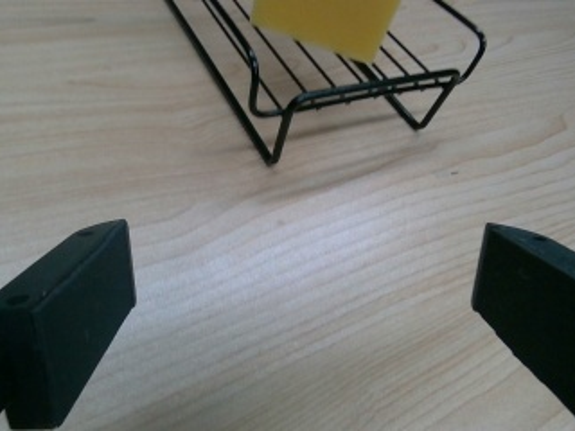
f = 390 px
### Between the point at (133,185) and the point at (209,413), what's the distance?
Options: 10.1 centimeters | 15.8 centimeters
10.1 centimeters

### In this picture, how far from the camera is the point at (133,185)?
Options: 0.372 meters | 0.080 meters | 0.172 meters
0.172 meters

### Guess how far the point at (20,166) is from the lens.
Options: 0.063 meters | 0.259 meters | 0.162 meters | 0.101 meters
0.162 meters

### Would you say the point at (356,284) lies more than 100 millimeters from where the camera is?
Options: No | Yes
Yes

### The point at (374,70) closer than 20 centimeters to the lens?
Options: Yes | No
No

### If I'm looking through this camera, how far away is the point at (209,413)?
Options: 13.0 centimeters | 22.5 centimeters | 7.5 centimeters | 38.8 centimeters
13.0 centimeters

